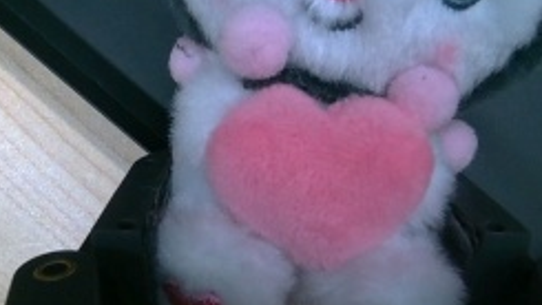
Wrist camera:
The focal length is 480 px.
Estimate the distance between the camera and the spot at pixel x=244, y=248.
About 7.3 cm.
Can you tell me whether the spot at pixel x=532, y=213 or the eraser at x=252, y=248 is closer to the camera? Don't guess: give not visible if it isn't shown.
not visible
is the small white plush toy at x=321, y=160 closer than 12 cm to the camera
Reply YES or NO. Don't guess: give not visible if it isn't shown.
YES.
